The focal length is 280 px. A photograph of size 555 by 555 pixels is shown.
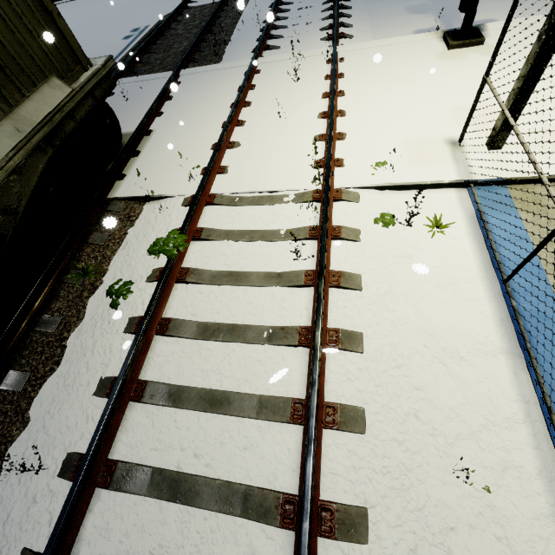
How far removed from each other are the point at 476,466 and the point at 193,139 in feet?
22.0

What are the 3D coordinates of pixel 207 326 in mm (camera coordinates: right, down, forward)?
(-866, 608, 3443)

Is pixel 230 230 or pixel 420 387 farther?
pixel 230 230

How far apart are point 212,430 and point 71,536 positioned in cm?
140

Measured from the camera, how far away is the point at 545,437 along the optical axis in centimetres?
243

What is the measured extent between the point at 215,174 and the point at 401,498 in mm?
5065

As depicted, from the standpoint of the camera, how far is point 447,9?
7.91 m

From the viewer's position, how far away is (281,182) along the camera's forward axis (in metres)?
4.61

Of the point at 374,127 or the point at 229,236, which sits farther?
the point at 374,127

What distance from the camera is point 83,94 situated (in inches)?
181

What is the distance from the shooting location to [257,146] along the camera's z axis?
5.32 metres

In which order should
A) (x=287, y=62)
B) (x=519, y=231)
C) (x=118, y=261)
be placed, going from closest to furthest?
(x=519, y=231) → (x=118, y=261) → (x=287, y=62)

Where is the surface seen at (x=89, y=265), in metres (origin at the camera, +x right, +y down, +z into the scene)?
(-2.91, -0.18, 4.30)

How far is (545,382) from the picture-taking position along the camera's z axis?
2631mm

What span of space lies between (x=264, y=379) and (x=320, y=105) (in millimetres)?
5501

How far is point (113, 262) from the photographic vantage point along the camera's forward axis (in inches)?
177

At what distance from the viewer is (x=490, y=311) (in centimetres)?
308

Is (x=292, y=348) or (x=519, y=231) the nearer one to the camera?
(x=292, y=348)

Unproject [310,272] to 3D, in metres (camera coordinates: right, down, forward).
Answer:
(0.42, -0.06, 3.51)

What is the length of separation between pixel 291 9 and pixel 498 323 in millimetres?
11934

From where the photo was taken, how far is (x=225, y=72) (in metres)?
7.45

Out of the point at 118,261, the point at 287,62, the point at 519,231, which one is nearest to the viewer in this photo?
the point at 519,231

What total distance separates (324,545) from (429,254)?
321cm
